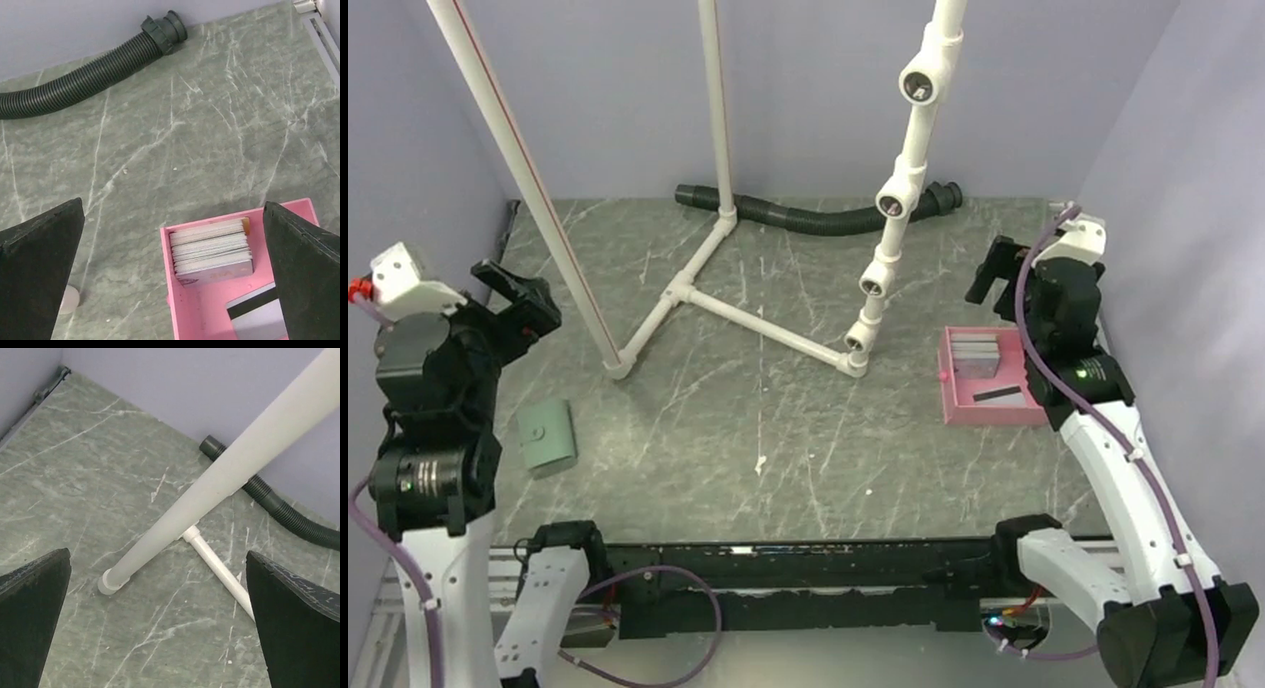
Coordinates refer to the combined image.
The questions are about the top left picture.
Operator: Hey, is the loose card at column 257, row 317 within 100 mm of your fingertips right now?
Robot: no
